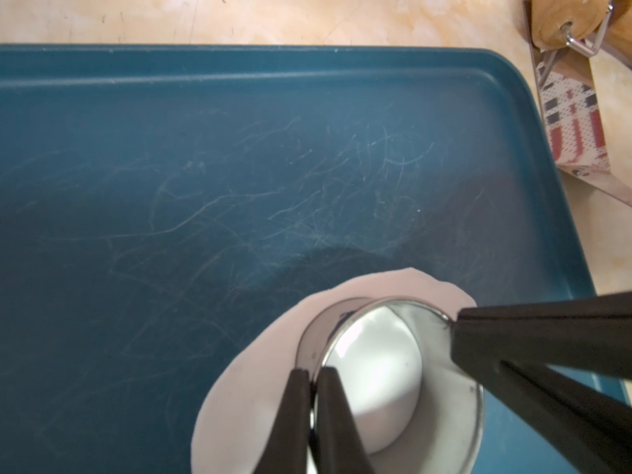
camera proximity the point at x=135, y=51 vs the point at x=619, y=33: point at x=135, y=51
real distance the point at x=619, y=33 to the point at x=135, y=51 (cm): 35.6
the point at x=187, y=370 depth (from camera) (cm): 10.4
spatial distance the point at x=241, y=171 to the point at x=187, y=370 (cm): 8.1
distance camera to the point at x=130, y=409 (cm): 9.7
